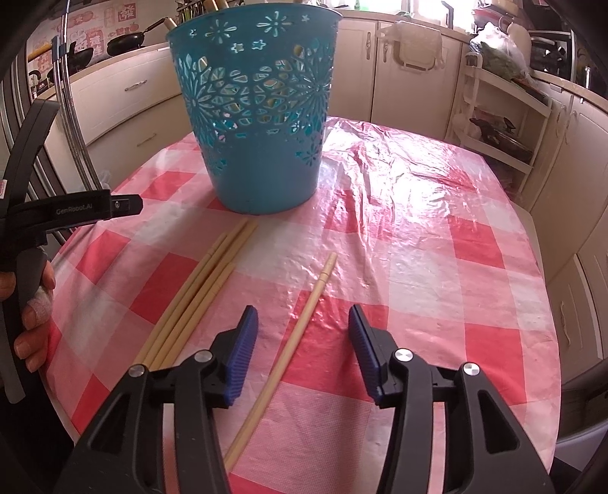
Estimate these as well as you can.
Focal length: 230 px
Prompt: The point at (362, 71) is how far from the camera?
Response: approximately 77.0 cm

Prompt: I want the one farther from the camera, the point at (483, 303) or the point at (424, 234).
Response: the point at (424, 234)

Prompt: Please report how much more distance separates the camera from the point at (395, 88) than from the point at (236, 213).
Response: approximately 58.1 cm

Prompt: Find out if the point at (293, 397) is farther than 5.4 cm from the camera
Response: yes

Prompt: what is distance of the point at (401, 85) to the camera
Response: approximately 75.1 cm

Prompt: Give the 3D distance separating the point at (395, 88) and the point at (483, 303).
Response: approximately 103.3 cm

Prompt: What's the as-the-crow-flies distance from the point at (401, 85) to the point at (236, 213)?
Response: approximately 101.0 cm

